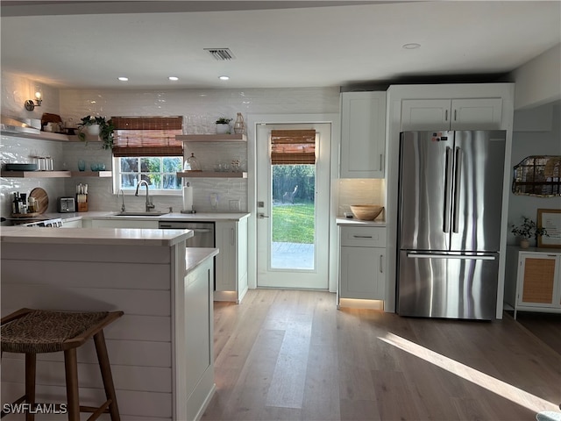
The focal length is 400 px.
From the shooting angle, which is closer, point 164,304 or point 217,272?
point 164,304

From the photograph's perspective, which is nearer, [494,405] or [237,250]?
[494,405]

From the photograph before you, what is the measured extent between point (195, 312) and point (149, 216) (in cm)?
259

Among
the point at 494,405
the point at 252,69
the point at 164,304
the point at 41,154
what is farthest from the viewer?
the point at 41,154

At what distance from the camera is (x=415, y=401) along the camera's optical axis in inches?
98.7

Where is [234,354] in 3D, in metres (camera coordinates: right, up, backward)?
(-0.36, -1.14, -3.15)

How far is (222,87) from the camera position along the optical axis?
183 inches

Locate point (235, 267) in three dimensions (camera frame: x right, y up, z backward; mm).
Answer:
(-492, -616, -4352)

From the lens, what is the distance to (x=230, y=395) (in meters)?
2.57

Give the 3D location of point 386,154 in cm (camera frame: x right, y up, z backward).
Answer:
(110, 58, -416)

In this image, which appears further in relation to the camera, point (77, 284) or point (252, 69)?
point (252, 69)

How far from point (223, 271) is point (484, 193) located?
2729 millimetres

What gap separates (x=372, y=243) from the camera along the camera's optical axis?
408cm

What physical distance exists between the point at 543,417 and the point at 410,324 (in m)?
1.53

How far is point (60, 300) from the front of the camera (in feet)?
6.48

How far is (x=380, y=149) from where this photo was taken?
426 cm

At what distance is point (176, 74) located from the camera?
13.2 ft

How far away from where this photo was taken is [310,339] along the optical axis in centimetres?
344

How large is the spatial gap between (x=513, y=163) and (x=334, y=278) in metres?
2.35

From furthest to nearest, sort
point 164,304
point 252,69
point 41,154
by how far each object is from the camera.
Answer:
1. point 41,154
2. point 252,69
3. point 164,304

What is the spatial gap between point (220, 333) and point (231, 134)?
7.36 feet

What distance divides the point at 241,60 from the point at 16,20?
167 centimetres

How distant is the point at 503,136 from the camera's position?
3.67 metres
